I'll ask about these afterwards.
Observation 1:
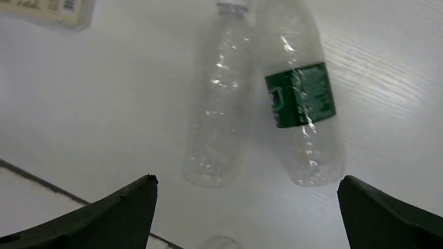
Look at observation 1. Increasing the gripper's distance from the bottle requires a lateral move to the left.
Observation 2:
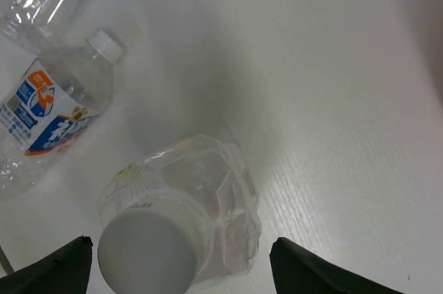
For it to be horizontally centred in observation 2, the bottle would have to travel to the right.
